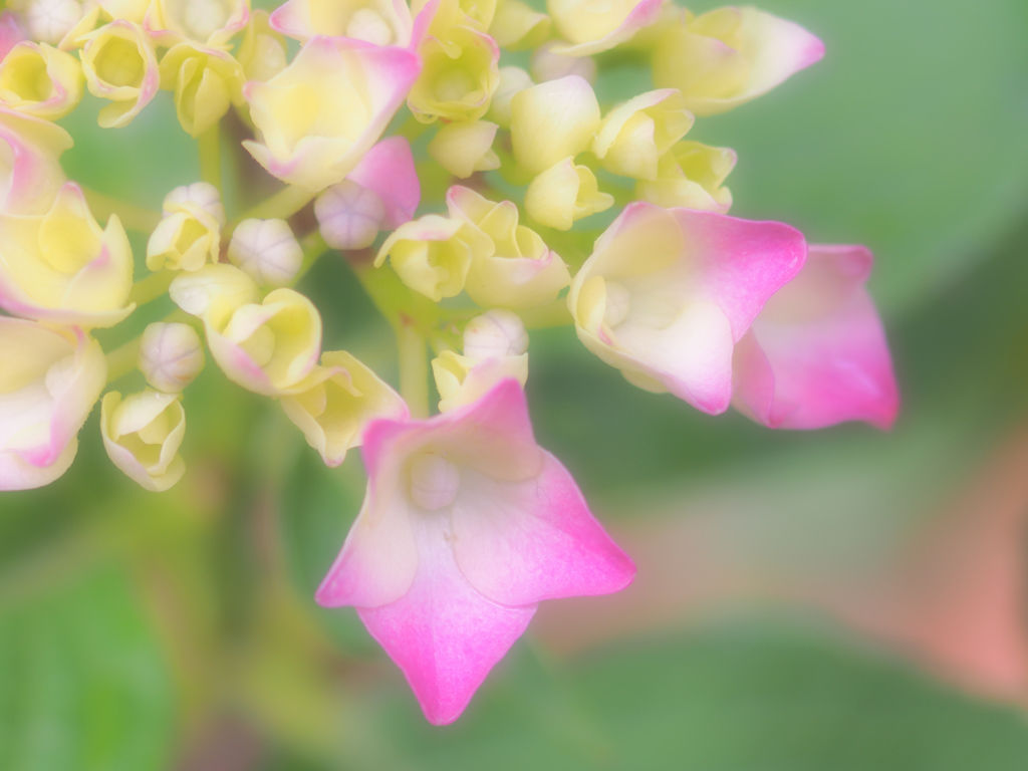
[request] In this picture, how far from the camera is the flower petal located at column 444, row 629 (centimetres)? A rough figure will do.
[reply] It's roughly 10 centimetres from the lens.
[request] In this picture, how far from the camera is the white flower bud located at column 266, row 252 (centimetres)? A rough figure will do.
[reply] It's roughly 10 centimetres from the lens.
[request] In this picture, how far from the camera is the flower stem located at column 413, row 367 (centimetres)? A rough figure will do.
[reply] It's roughly 11 centimetres from the lens.
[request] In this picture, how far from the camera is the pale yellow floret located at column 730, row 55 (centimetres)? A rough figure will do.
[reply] It's roughly 11 centimetres from the lens.
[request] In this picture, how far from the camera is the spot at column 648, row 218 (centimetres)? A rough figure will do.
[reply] It's roughly 10 centimetres from the lens.
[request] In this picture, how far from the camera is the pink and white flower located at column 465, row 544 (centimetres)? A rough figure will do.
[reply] It's roughly 10 centimetres from the lens.
